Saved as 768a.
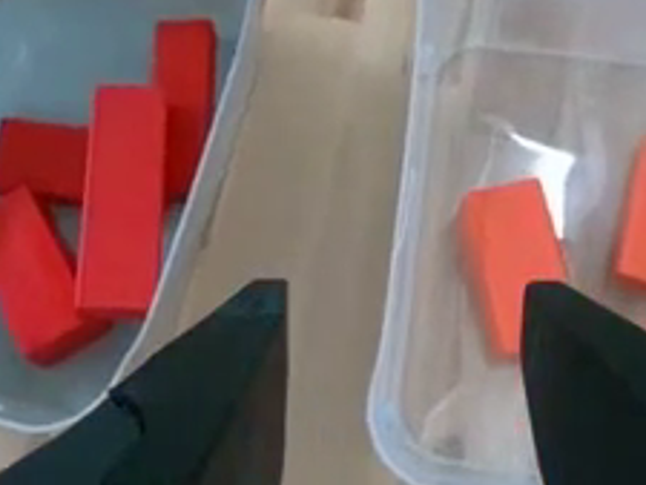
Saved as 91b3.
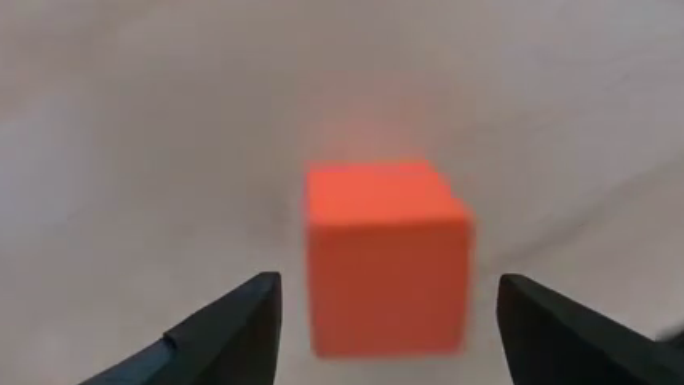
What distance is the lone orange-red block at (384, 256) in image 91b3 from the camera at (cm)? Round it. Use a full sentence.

The picture puts the lone orange-red block at (384, 256) in image 91b3 at a depth of 9 cm.

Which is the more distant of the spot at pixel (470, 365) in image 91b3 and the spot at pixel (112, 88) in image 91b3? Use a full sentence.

Between the spot at pixel (470, 365) in image 91b3 and the spot at pixel (112, 88) in image 91b3, the more distant from the lens is the spot at pixel (470, 365) in image 91b3.

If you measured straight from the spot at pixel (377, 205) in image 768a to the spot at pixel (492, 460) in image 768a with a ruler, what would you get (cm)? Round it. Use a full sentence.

Taking depth into account, the spot at pixel (377, 205) in image 768a and the spot at pixel (492, 460) in image 768a are 11 cm apart.

